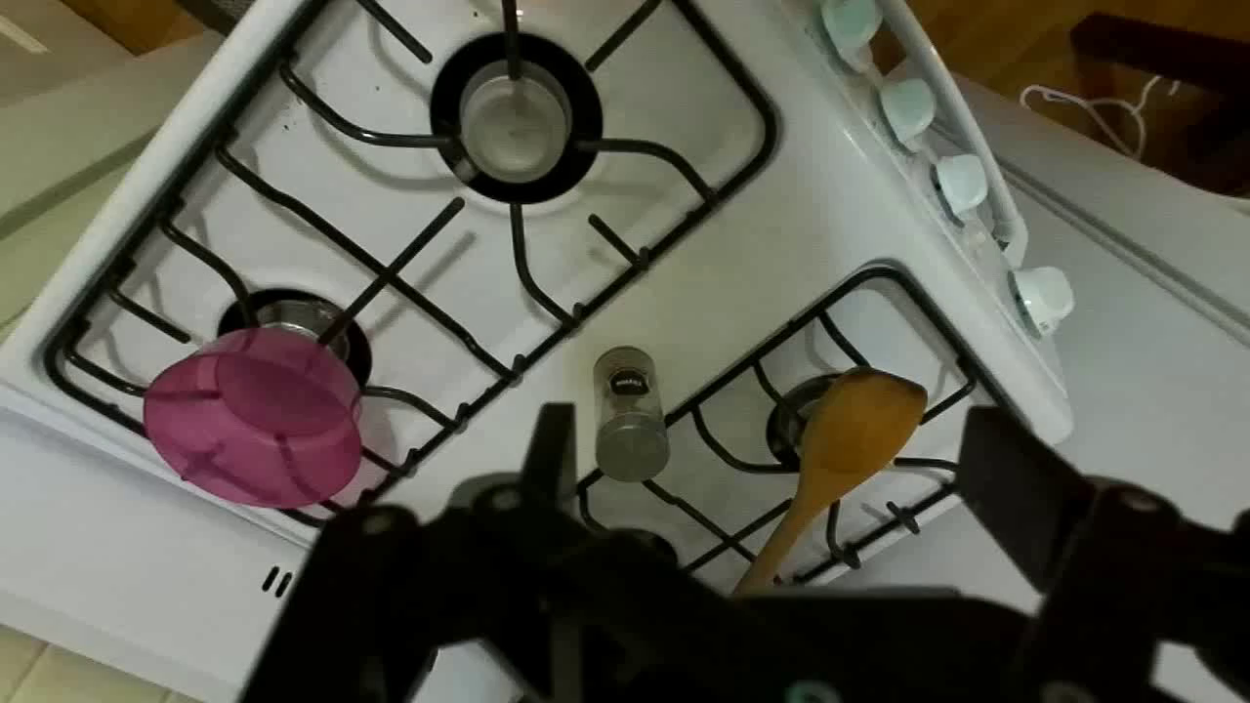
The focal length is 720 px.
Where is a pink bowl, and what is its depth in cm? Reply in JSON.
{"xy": [256, 420], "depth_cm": 43.3}
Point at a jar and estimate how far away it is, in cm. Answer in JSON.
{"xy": [631, 415], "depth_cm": 41.9}
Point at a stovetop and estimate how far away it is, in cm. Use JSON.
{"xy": [723, 268], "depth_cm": 45.7}
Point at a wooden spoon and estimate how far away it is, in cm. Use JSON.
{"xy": [845, 439], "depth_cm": 48.7}
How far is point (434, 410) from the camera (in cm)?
50.3
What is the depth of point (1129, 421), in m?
0.59
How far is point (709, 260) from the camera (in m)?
0.45
